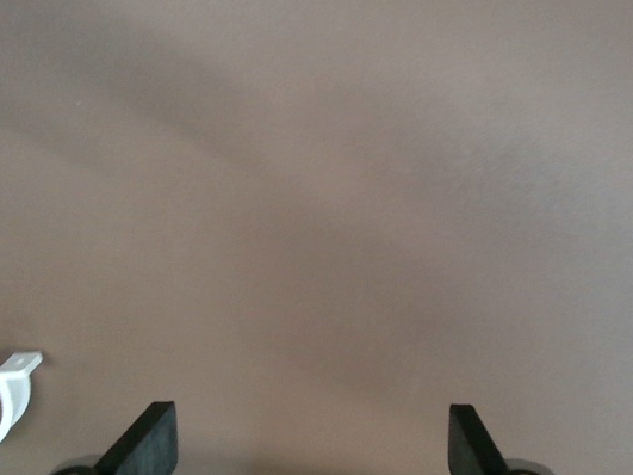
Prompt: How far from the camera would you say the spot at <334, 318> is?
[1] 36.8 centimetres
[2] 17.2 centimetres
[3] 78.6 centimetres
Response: [1]

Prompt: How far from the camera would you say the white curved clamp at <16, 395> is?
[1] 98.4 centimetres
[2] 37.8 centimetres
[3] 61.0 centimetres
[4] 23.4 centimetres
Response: [2]

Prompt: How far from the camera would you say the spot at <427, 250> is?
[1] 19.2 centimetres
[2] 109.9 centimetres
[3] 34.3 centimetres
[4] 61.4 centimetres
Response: [3]

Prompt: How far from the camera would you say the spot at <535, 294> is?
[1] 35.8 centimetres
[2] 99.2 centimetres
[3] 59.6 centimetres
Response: [1]

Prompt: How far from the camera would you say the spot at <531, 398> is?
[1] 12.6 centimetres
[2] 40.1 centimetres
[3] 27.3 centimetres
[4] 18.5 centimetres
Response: [2]

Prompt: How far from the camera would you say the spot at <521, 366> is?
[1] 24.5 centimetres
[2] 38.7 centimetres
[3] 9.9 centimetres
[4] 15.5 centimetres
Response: [2]

